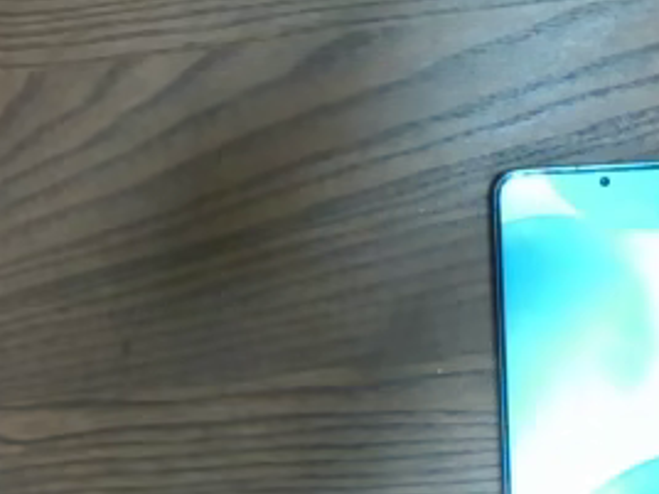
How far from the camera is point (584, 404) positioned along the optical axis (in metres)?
0.278

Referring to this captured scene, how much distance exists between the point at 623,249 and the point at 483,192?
0.168 feet

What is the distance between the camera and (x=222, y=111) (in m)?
0.281

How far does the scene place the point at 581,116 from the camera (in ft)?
0.884

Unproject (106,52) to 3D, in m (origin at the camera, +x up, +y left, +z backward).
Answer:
(0.068, 0.078, -0.282)

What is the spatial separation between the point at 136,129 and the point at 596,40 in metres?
0.163

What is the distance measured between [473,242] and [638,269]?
2.24 inches

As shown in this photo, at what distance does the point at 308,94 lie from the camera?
0.277 meters

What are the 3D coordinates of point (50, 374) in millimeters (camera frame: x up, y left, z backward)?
(-47, 102, -304)

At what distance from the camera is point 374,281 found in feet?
0.939

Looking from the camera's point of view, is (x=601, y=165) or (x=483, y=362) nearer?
(x=601, y=165)

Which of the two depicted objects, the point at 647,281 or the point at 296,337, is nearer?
the point at 647,281

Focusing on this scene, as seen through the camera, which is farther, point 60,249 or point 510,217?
point 60,249

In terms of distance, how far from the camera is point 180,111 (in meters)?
0.283

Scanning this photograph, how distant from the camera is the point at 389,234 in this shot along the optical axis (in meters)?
0.283

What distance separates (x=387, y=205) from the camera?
0.923 ft

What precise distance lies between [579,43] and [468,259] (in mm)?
84

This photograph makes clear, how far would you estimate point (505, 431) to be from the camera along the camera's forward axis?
0.935 ft

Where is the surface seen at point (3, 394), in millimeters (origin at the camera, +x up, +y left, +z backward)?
(-54, 120, -307)

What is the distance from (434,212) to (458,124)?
3.2cm
